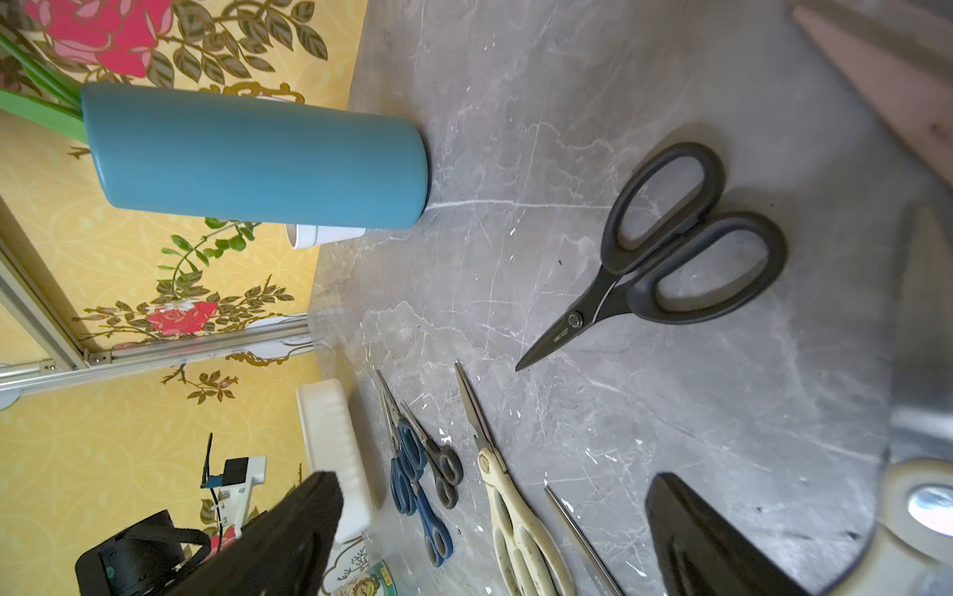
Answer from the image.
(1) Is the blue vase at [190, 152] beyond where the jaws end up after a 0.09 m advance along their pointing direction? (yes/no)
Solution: Yes.
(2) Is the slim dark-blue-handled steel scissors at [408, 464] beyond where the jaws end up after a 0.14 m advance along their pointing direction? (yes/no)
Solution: Yes.
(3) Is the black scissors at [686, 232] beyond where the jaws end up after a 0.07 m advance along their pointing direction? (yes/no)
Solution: Yes.
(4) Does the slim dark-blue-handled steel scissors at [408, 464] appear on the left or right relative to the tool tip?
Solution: Easy: left.
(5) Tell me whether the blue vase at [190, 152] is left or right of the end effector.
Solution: Left, as far as I can tell.
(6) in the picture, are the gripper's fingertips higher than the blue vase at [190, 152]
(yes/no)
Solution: No.
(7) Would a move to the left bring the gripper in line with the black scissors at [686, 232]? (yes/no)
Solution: No.
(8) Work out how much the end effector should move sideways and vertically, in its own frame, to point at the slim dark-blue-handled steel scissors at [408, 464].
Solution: The gripper should go 0.101 m to the left and 0.292 m down.
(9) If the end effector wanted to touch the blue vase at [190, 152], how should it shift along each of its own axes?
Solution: The TCP reaches the blue vase at [190, 152] after a tool-frame translation of 0.189 m to the left, 0.071 m up and 0.165 m forward.
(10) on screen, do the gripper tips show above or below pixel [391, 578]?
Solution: The gripper tips appear above pixel [391, 578] in the picture.
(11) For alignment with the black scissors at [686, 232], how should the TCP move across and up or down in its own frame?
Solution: The in-plane displacement from the gripper axis to the black scissors at [686, 232] amounts to 0.090 m to the right and 0.045 m up.
